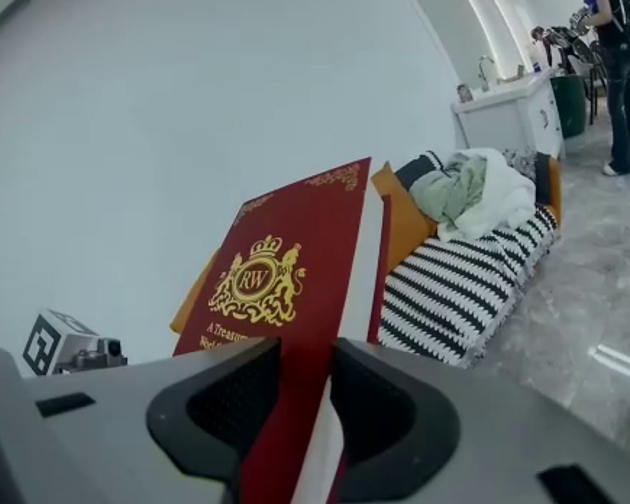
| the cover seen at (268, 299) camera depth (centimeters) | 13.3 |
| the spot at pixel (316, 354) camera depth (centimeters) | 11.2 |
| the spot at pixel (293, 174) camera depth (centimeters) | 86.4 |
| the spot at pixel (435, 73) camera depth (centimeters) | 101.2 |
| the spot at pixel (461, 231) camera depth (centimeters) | 78.5 |
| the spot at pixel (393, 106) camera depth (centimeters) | 98.0 |
